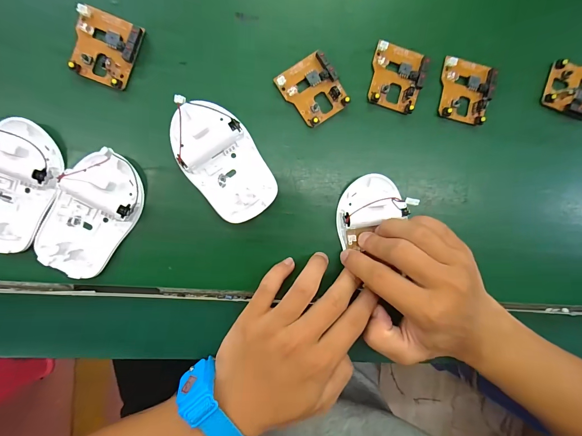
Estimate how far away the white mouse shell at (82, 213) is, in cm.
22.3
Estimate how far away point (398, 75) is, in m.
0.244
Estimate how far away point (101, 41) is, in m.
0.218
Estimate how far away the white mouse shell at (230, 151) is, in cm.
23.5
